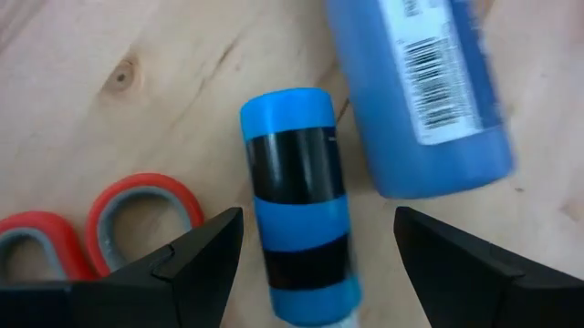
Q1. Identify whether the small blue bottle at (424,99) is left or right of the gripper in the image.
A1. right

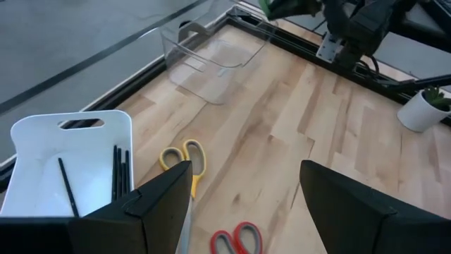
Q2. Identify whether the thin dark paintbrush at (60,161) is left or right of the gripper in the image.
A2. left

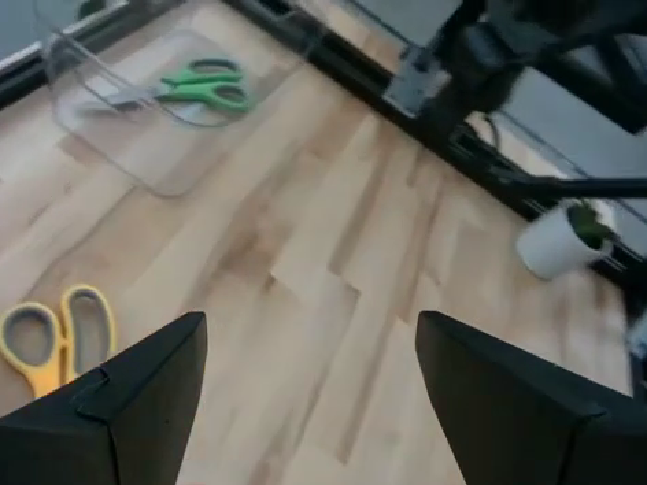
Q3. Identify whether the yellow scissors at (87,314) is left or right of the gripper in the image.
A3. left

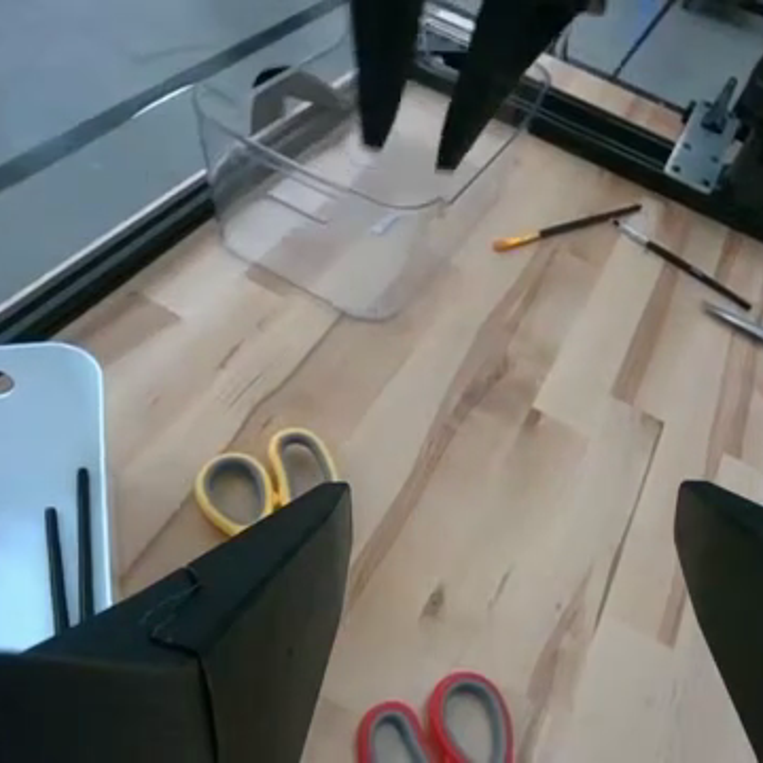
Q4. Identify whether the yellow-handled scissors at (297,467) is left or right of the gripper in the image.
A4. left

